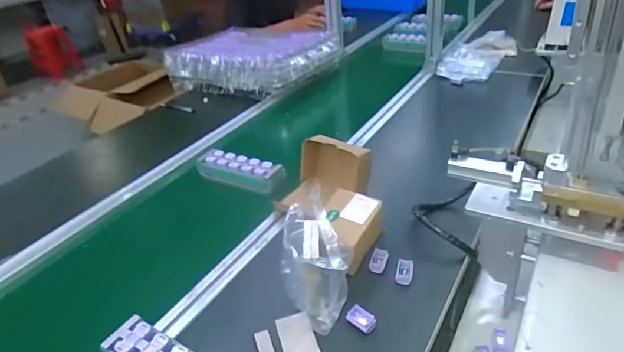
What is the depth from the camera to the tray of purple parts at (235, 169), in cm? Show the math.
Edges: (197, 160), (284, 183)
Actual span across the line of sight ≈ 19.0 cm
Apparent span = √((284 - 197)² + (183 - 160)²) = 90 px
Focal length ≈ 430 px
Distance from the camera = focal length · actual span / apparent span = 430 · 19.0 / 90 = 90.8 cm
